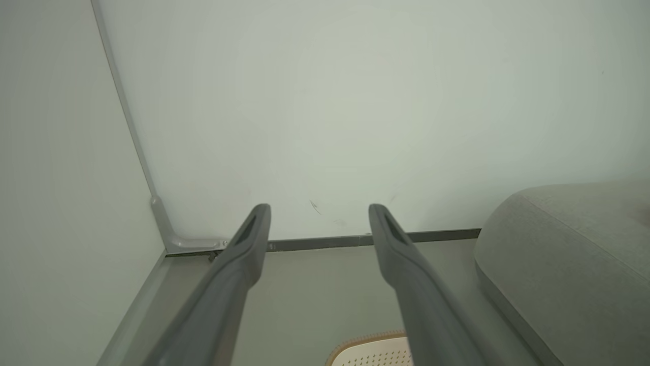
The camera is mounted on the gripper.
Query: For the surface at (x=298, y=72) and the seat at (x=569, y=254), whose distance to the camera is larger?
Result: the surface at (x=298, y=72)
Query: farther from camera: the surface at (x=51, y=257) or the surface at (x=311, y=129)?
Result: the surface at (x=311, y=129)
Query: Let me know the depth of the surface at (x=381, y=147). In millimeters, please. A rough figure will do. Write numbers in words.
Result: seven hundred seventy millimetres
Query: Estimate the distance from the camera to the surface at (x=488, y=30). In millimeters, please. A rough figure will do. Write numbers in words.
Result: six hundred thirty millimetres
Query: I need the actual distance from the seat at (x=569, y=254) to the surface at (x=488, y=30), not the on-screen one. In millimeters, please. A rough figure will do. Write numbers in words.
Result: five hundred eighty-four millimetres
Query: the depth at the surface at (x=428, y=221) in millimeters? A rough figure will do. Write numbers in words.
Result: nine hundred seventeen millimetres
